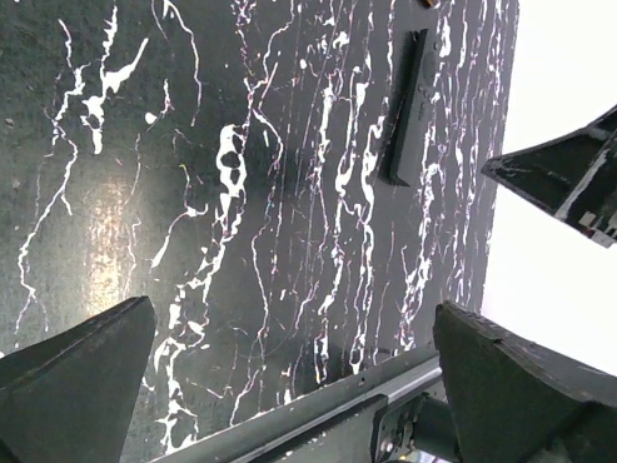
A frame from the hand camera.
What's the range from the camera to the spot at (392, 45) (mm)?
~444 millimetres
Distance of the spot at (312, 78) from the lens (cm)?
~35.7 centimetres
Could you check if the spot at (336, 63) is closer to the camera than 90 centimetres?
yes
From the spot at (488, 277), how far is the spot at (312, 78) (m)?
~0.573 metres
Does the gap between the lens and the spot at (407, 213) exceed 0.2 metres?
yes
